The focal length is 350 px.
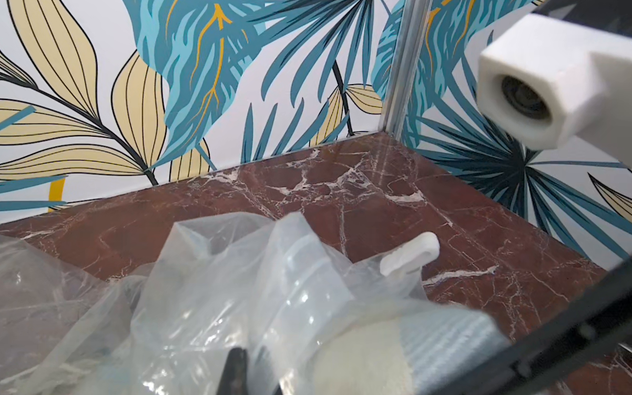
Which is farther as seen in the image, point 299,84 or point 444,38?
point 444,38

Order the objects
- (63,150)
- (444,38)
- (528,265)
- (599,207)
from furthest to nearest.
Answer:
(444,38) > (599,207) > (528,265) > (63,150)

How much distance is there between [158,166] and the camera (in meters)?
0.56

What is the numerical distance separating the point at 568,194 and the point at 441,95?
0.842 ft

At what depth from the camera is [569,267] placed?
0.55 metres

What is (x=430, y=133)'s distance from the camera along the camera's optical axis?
79.3 cm

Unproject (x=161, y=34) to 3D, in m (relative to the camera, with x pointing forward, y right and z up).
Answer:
(0.465, -0.226, 0.223)

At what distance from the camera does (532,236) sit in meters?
0.59

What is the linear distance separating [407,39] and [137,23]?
52.6 centimetres

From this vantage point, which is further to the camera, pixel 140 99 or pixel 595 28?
pixel 140 99

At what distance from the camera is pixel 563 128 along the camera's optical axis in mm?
120

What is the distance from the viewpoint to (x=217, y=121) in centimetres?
59.3

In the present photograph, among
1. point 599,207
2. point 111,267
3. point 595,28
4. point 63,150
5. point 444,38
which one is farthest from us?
point 444,38

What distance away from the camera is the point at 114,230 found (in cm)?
45.7

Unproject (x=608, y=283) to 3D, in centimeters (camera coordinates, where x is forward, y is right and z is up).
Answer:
(9.3, 6.2, -1.7)

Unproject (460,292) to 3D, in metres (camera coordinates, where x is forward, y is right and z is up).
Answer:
(0.480, 0.166, -0.103)

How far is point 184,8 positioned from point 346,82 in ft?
1.18

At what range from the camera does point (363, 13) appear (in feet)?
2.19

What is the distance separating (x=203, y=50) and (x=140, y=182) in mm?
233

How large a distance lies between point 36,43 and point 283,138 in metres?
0.44

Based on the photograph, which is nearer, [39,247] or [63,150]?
[39,247]

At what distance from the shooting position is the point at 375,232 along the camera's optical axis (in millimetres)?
543

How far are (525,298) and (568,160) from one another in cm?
24.0
